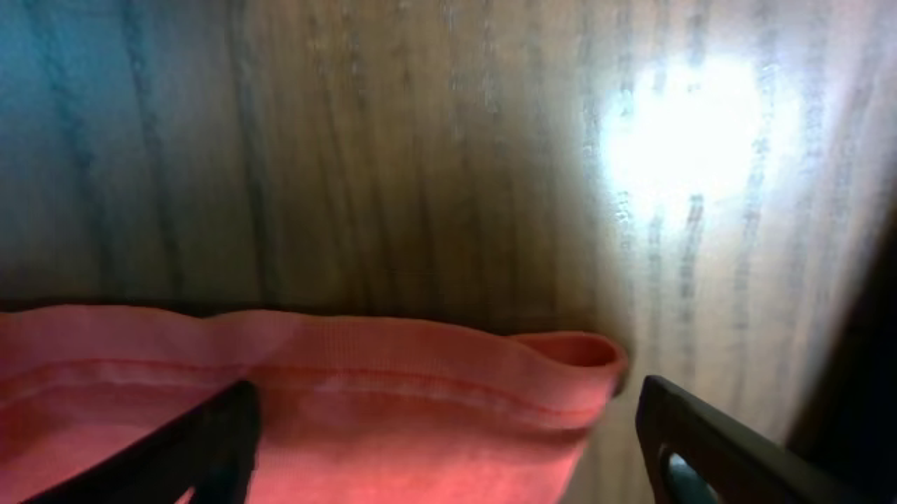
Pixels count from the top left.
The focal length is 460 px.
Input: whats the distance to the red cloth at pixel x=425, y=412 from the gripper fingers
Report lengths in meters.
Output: 0.007
